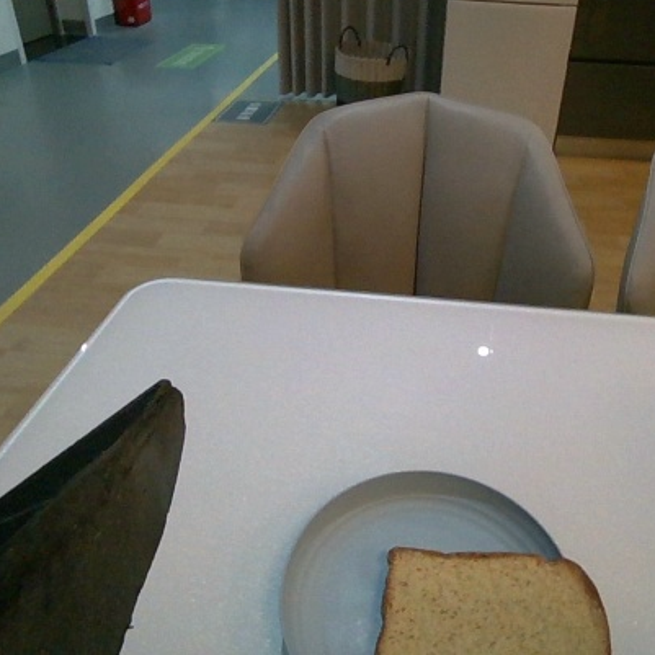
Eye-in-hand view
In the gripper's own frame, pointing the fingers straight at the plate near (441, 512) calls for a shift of 3 centimetres to the right and 33 centimetres down.
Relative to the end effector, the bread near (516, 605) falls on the right.
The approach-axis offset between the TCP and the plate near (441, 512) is 26 centimetres.
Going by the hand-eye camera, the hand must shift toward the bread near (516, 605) down.
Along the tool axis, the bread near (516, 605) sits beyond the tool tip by 17 centimetres.
